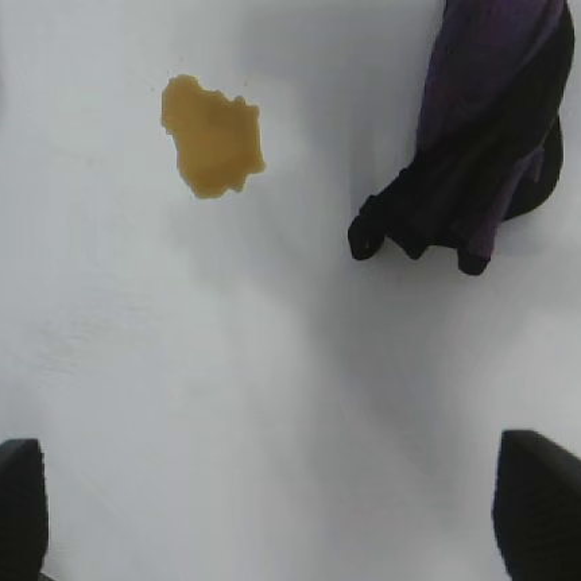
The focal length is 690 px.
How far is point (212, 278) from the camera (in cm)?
36.2
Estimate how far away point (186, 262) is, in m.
0.371
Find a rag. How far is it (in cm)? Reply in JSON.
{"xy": [496, 123], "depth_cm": 24.3}
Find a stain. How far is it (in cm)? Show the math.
Location: (213, 134)
Opposite edges: (208, 89), (218, 197)
Apparent size = √((218 - 208)² + (197 - 89)²) = 108 px
Actual size ≈ 5.4 cm
Distance from the camera = focal length · actual size / apparent size = 690 · 5.4 / 108 = 34.5 cm
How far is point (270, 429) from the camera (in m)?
0.352
